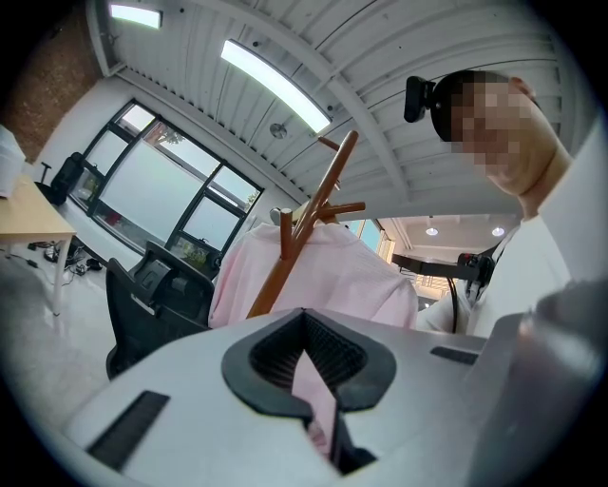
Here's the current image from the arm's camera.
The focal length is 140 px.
- measured depth of the spot at (187, 242): 2.13 metres.
- depth at the spot at (244, 210): 2.64 metres.
- Distance (the spot at (192, 165), the spot at (187, 242)): 1.36 metres.
- range to the spot at (307, 110): 0.96 metres.
- closest to lens, the spot at (385, 193) or the spot at (220, 218): The spot at (385, 193).
